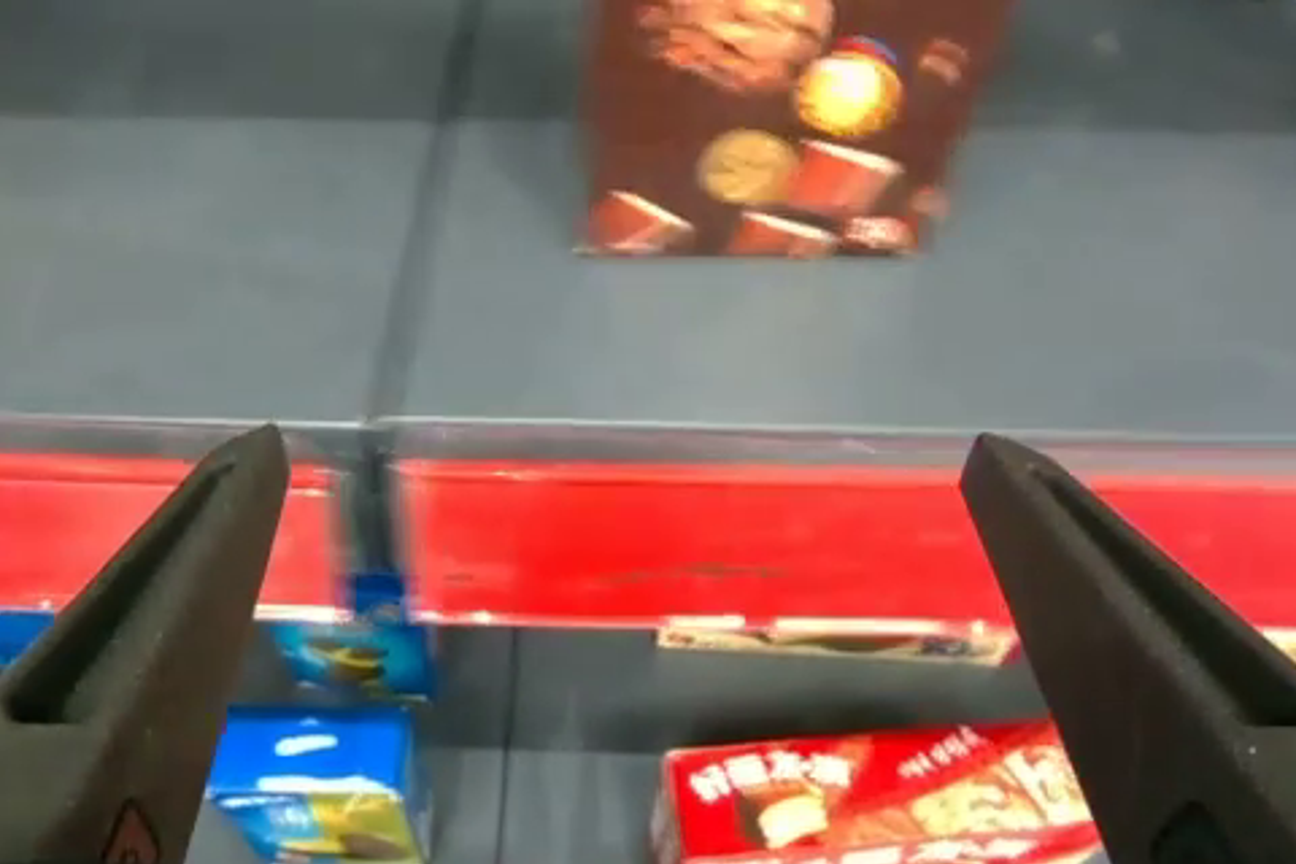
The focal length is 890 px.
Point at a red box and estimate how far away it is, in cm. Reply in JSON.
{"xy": [832, 822], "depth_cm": 44.0}
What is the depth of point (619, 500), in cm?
19.7
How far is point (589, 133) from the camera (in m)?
0.211
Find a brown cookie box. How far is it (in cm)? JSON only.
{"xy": [684, 125], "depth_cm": 20.9}
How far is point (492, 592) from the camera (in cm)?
21.1
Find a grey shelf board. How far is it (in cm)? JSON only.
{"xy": [1170, 287], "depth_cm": 23.1}
